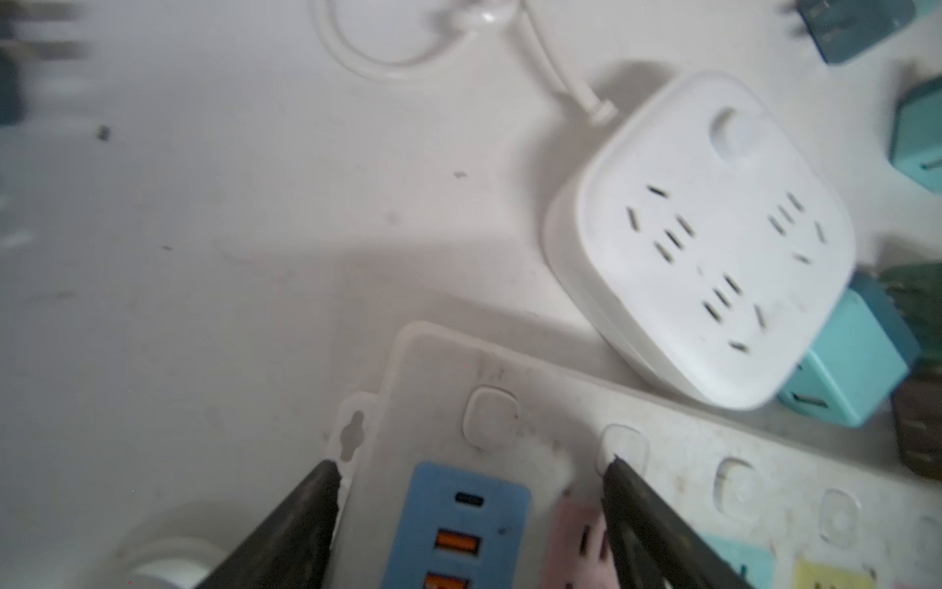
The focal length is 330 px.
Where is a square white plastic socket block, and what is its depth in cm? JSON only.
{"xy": [698, 231], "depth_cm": 11.2}
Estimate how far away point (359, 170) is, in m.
0.12
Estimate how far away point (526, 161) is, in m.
0.13
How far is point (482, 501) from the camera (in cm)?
8.9
